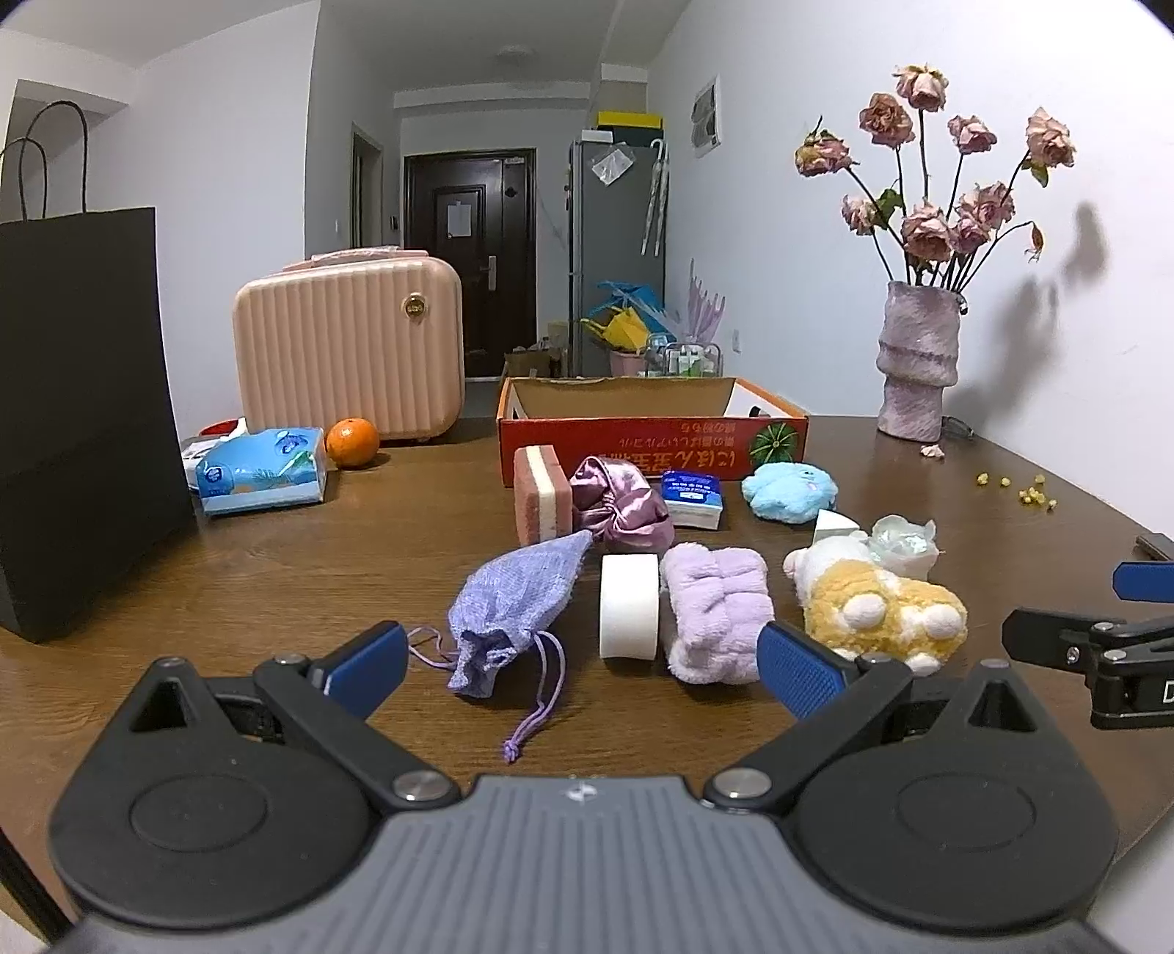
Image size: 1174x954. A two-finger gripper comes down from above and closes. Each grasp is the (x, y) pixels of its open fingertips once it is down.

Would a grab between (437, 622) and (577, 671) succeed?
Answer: Yes

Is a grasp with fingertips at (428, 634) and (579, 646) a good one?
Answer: Yes

